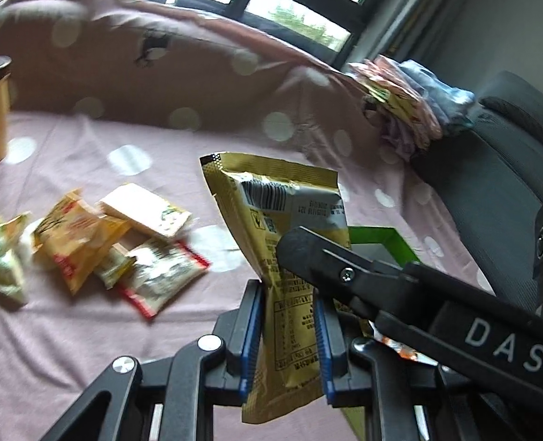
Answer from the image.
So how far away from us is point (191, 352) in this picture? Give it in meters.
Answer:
0.072 meters.
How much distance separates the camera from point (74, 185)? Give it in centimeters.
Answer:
29.5 centimeters.
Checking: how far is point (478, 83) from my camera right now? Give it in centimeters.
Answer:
95.9 centimeters.
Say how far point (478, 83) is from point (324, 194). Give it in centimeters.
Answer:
137.7 centimeters.
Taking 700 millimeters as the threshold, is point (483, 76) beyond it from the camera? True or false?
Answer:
True.
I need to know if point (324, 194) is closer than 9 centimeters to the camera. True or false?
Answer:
False.
